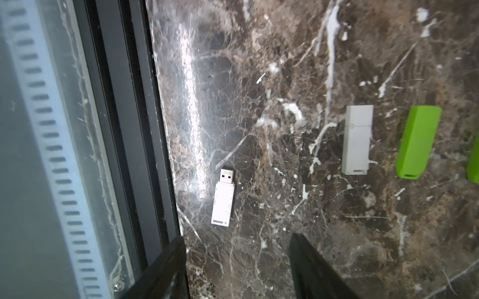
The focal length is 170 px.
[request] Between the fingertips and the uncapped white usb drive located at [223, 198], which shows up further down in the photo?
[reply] The fingertips
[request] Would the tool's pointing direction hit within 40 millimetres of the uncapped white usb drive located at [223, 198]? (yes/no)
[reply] Yes
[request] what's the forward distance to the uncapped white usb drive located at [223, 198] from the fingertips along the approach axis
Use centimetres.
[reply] 6.1 centimetres
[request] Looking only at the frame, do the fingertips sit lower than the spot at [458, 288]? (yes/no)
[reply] No
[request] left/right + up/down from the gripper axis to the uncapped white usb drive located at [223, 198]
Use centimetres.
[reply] Left: 1.6 centimetres and down: 2.3 centimetres
